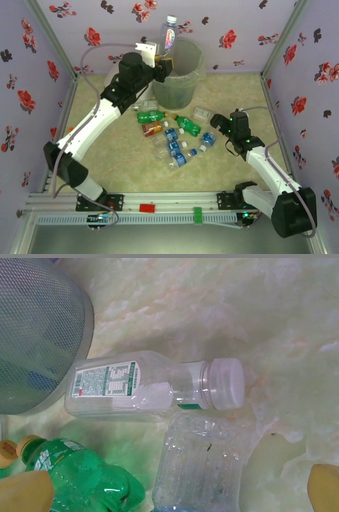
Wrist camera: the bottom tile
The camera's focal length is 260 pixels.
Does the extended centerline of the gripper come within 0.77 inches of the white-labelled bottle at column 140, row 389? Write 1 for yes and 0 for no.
0
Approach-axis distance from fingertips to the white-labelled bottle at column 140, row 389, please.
Around 5 inches forward.
